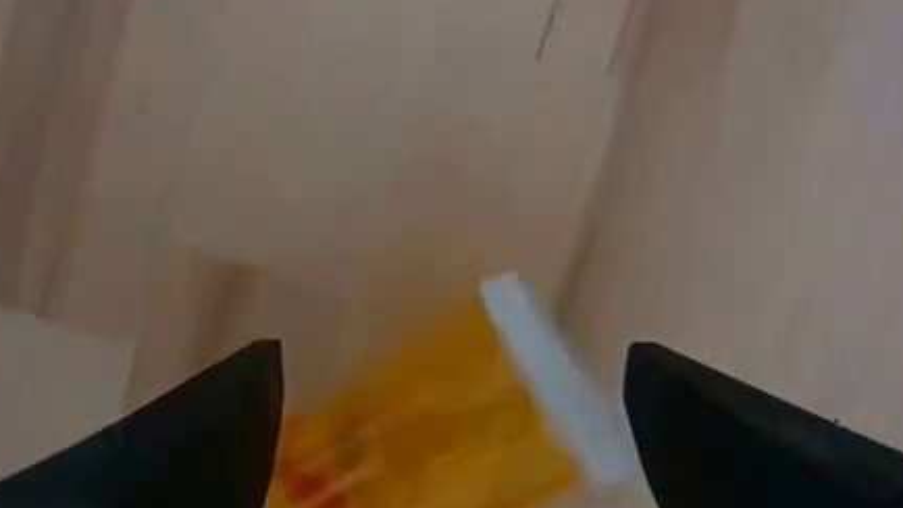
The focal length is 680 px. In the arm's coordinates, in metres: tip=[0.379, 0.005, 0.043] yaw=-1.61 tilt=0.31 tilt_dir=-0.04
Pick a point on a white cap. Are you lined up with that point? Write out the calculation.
White cap: at (558, 382)
Where the gripper would land: (450, 336)
Gap right in the picture ~ 0.025 m
Gap up in the picture ~ -0.011 m
Picture right, in the arm's axes = (cos(yaw), sin(yaw)) = (cos(-1.61), sin(-1.61)) = (-0.039, -0.999)
Picture up, in the arm's axes = (-sin(yaw), cos(yaw)) = (0.999, -0.039)
Move = gap right * picture right + gap up * picture up = 0.025 * (-0.039, -0.999) + (-0.011) * (0.999, -0.039) = (-0.012, -0.025) m
Target = tip + move = (0.379, 0.005) + (-0.012, -0.025) = (0.367, -0.020) m
Distance to move = sqrt((-0.012)**2 + (-0.025)**2) = 0.028 m
Lined up (within 0.02 m)? 0.028 >= 0.02, so no
